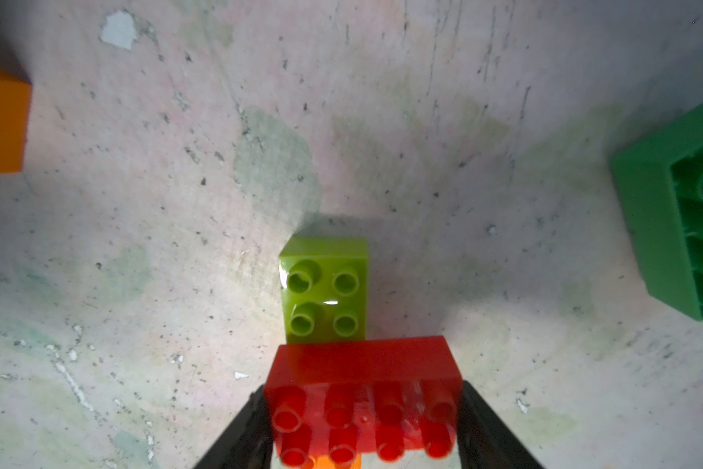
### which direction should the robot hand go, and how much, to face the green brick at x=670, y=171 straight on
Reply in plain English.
Move the gripper 3.7 inches right and 2.8 inches up.

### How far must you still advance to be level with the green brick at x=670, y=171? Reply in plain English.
About 0.7 inches, forward only.

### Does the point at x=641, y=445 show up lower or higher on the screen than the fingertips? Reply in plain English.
In the image, the point at x=641, y=445 appears lower than the fingertips.

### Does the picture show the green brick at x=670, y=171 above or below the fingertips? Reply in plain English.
The green brick at x=670, y=171 appears above the fingertips in the picture.

